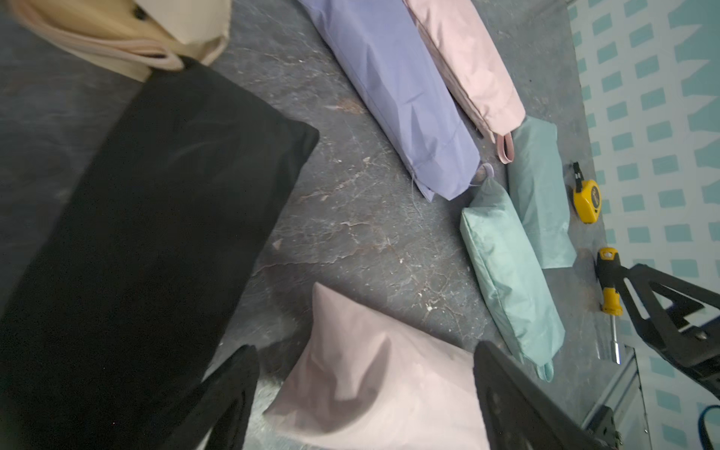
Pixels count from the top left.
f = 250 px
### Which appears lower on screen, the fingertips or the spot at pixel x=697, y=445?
the spot at pixel x=697, y=445

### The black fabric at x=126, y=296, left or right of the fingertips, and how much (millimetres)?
81 millimetres left

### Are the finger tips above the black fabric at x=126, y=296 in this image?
no

